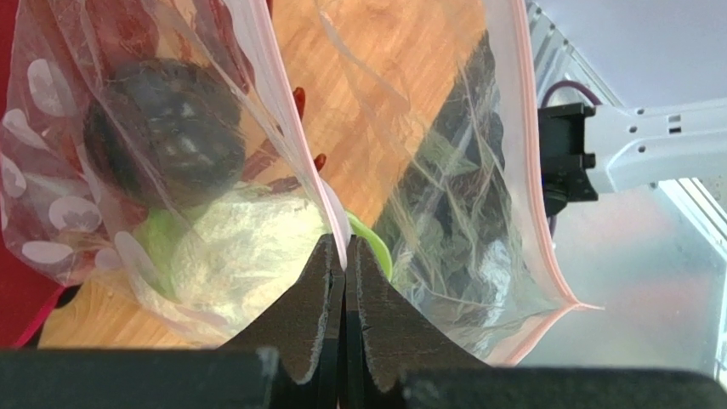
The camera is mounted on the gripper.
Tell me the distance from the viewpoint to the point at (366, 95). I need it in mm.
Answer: ~545 mm
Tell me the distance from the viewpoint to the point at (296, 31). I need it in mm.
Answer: ~518 mm
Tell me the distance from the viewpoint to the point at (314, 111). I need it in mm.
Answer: ~508 mm
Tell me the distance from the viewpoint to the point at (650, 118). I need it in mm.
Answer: ~444 mm
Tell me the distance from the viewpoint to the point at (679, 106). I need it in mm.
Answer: ~436 mm
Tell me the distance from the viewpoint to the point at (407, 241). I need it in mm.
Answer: ~515 mm
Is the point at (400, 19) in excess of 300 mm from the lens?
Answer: yes
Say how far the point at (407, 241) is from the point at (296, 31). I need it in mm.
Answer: ~224 mm
